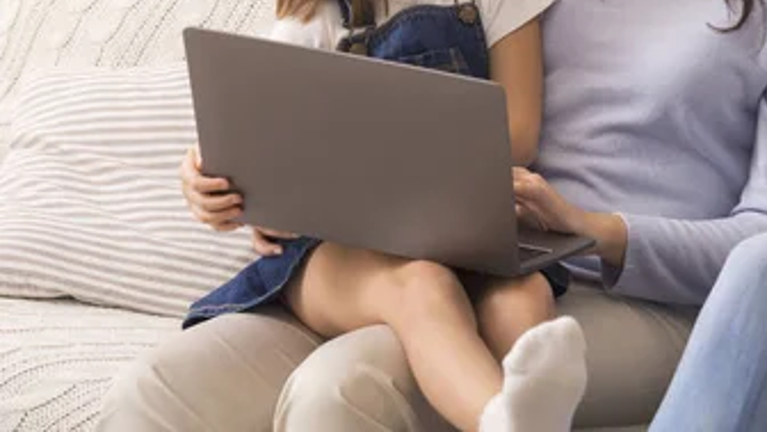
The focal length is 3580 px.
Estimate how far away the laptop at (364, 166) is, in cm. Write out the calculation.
Endpoints: (202, 163), (590, 240)
Actual size ≈ 34.3 cm
Size in pixels = √((590 - 202)² + (240 - 163)²) = 396 px
Depth = focal length · actual size / size in pixels = 3580 · 34.3 / 396 = 310.1 cm
